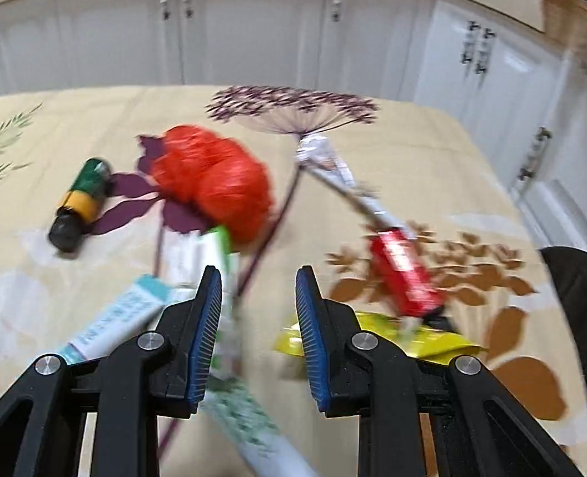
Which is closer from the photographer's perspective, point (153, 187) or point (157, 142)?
point (153, 187)

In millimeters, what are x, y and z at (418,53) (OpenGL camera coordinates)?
(429, 586, -952)

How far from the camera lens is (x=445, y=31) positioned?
79.0 centimetres

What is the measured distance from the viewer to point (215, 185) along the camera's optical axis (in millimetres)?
178

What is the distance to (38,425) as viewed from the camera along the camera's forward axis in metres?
0.045

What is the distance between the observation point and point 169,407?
65 millimetres

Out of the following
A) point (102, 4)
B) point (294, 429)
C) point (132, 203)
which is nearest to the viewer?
point (294, 429)

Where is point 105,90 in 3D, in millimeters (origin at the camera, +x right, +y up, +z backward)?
(-219, 168, -329)

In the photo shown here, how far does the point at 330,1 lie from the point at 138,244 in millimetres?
961

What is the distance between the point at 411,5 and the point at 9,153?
1.082 meters

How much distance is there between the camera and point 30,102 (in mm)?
313

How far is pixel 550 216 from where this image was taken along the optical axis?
0.510m

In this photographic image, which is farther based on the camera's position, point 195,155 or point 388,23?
point 388,23

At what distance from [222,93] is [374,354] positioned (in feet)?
1.059

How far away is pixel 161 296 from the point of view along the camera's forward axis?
0.164 meters

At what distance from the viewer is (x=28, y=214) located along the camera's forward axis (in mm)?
192

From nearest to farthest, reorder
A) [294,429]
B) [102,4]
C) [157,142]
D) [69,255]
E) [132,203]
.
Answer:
[294,429] < [69,255] < [132,203] < [157,142] < [102,4]

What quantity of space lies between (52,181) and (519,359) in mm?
341

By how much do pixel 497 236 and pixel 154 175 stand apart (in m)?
0.242

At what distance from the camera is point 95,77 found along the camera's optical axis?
0.921 m

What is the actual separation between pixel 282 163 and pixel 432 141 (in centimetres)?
14.9

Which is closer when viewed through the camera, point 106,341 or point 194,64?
point 106,341

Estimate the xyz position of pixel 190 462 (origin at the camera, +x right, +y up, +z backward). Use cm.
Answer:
(-3.9, -9.5, -11.5)
